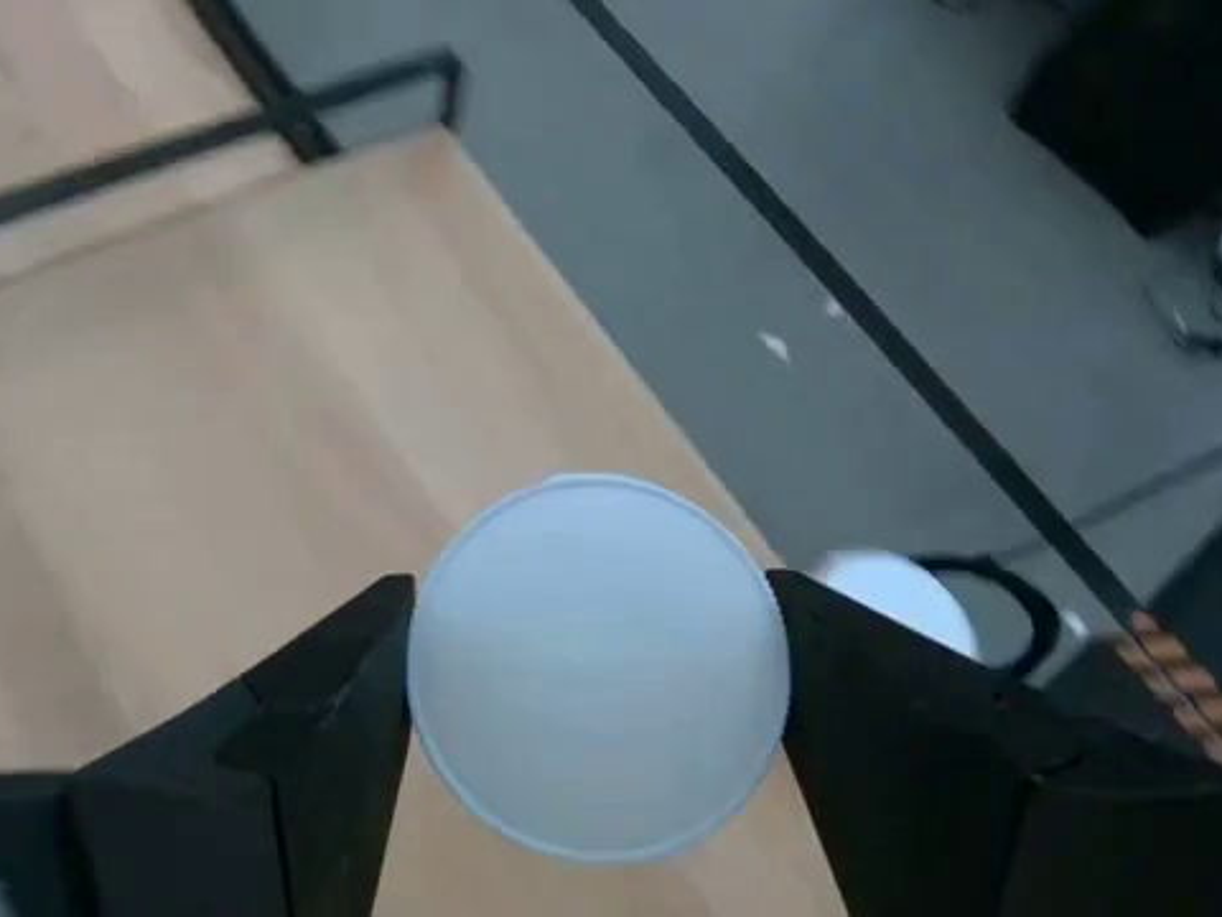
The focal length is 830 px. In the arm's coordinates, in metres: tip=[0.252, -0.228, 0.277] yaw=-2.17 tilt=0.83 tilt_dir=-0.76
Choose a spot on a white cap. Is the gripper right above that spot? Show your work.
White cap: pixel (599, 653)
Where the gripper would land: (585, 603)
Offset right in the picture ≈ -0.002 m
Offset up in the picture ≈ -0.009 m
Picture right, in the arm's axes = (cos(yaw), sin(yaw)) = (cos(-2.17), sin(-2.17)) = (-0.564, -0.826)
Picture up, in the arm's axes = (-sin(yaw), cos(yaw)) = (0.826, -0.564)
Move = offset right × picture right + offset up × picture up = -0.002 × (-0.564, -0.826) + (-0.009) × (0.826, -0.564) = (-0.006, 0.007) m
Target = tip + move = (0.252, -0.228) + (-0.006, 0.007) = (0.246, -0.221) m
Distance to move = √((-0.006)² + 0.007²) = 0.009 m
Lined up (within 0.02 m)? 0.009 < 0.02, so yes
